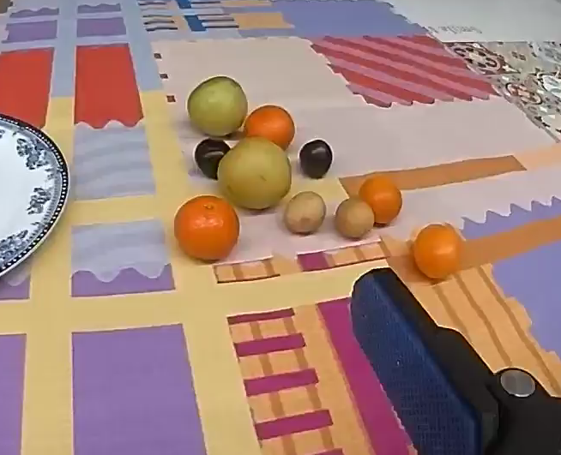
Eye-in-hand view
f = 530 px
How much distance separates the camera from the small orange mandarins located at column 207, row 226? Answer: 0.313 meters
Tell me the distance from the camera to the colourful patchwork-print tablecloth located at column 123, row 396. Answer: 0.251 meters
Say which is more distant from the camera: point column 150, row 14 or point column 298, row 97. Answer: Point column 150, row 14
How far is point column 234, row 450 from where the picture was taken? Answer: 0.242 meters
